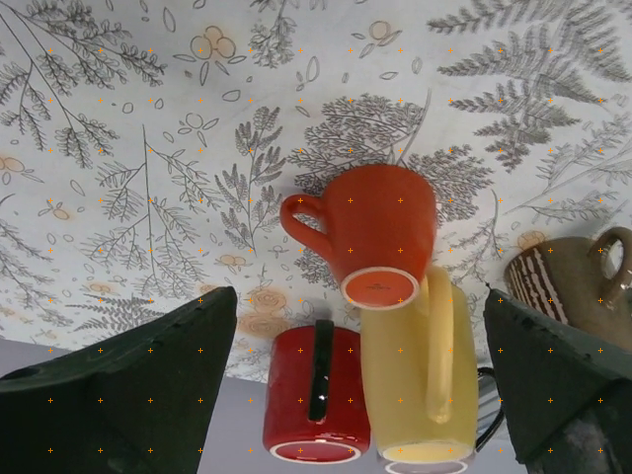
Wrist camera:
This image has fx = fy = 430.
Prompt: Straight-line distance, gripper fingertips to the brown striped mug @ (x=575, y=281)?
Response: 15.4 cm

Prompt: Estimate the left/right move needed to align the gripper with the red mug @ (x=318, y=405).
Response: left: 2.9 cm

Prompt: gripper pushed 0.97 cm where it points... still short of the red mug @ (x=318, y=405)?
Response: yes

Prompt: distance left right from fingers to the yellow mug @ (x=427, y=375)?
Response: right: 3.9 cm

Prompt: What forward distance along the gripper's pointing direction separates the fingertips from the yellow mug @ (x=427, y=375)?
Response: 1.7 cm

